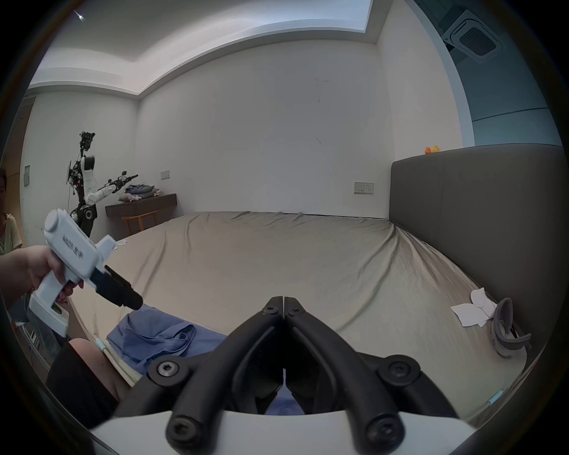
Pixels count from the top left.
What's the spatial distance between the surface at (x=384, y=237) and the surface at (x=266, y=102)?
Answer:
The surface at (x=266, y=102) lies at a distance from the surface at (x=384, y=237) of about 147.7 centimetres.
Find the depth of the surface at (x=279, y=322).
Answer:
In this image, the depth of the surface at (x=279, y=322) is roughly 8.2 centimetres.
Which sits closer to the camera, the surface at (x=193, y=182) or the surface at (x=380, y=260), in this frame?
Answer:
The nearer to the camera, of the surface at (x=193, y=182) and the surface at (x=380, y=260), is the surface at (x=380, y=260).
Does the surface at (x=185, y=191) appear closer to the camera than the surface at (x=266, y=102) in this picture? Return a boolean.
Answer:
false
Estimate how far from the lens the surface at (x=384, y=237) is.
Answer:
The camera depth at the surface at (x=384, y=237) is 86.2 centimetres.
